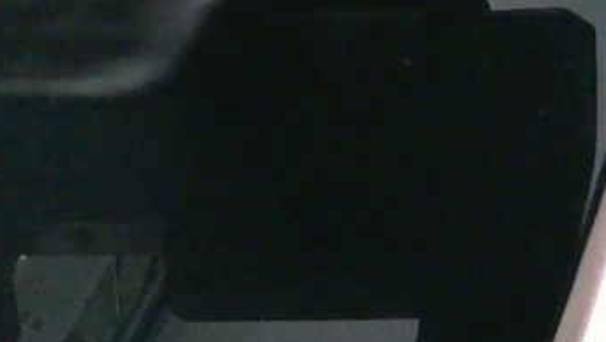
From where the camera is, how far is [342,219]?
7.0 centimetres

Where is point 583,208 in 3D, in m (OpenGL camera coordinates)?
(0.025, -0.003, -0.071)

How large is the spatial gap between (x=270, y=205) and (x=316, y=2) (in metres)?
0.019

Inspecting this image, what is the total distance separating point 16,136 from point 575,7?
48 millimetres

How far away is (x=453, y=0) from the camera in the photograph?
6.3 cm

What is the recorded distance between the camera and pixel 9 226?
6.7cm

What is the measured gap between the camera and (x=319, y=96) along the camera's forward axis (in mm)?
65

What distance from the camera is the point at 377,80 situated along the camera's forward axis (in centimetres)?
6.6

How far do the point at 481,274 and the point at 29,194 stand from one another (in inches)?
1.68

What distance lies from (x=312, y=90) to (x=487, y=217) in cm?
2.0

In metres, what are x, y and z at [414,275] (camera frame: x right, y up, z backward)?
(0.010, -0.010, -0.073)

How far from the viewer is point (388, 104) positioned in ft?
0.218

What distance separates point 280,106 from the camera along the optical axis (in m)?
0.065

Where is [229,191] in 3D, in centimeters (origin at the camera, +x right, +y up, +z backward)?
(-0.7, -0.2, -6.8)

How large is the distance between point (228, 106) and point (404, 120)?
1.5 cm

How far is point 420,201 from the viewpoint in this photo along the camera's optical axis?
7.0 cm

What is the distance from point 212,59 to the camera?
6.3 cm
